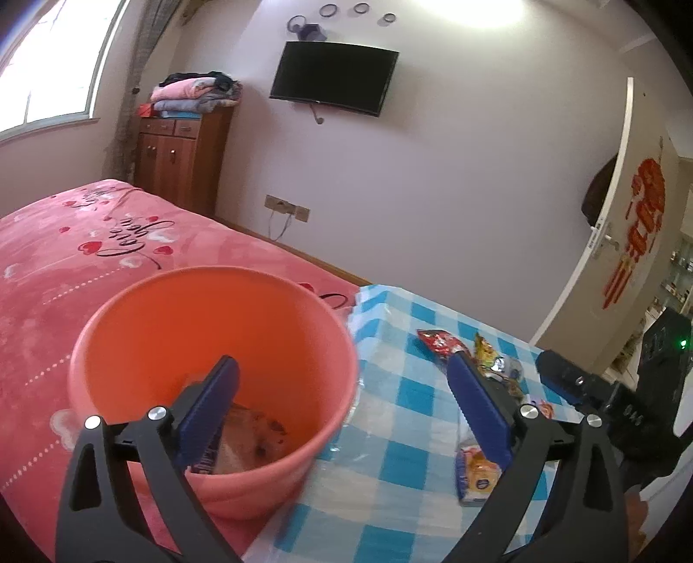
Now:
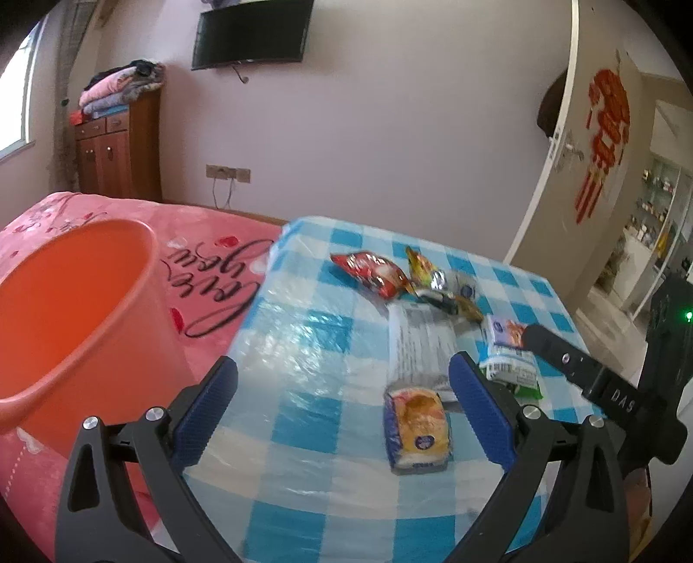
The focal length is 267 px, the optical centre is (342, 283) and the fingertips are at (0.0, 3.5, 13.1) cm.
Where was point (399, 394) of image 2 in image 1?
[469, 449]
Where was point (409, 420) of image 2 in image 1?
[473, 468]
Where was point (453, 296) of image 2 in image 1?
[508, 378]
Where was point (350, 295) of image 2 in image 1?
[430, 367]
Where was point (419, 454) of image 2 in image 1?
[478, 492]
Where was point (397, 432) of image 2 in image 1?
[465, 476]
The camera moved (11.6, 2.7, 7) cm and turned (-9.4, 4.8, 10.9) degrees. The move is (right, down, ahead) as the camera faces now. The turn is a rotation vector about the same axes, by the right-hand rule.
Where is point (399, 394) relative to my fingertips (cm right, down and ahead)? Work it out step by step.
Match in image 1: (469, 449)
Lens distortion: too large to triangulate
Depth ≈ 23.4 cm
Right of the camera ≈ 5.4 cm
Down from the camera ≈ 10.6 cm
From the fingertips = (right, down, depth) - fingertips = (5.4, 10.6, 23.4) - (0.0, 3.5, 13.1) = (5.4, 7.1, 10.3) cm
If I closed now, would that point be between the fingertips? no
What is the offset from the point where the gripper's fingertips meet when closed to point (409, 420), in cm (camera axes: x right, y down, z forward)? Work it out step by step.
Match in image 1: (473, 468)
Lens distortion: too large to triangulate
Depth ≈ 21.7 cm
Right of the camera ≈ 6.2 cm
Down from the camera ≈ 12.7 cm
From the fingertips = (right, down, depth) - fingertips = (6.2, 12.7, 21.7) - (0.0, 3.5, 13.1) = (6.2, 9.2, 8.6) cm
If I closed now, would that point be between the fingertips? no
